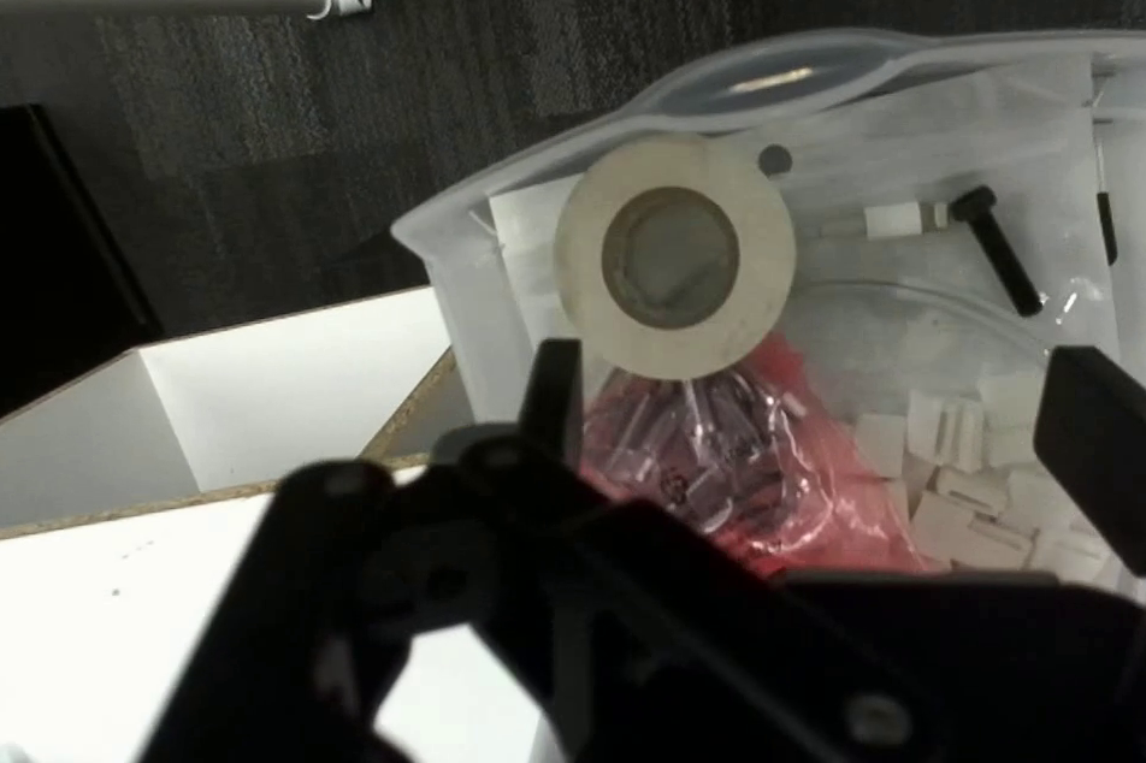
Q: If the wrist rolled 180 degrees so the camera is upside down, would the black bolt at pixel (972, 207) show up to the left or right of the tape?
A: Left.
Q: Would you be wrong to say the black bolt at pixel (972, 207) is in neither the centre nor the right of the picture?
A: Yes.
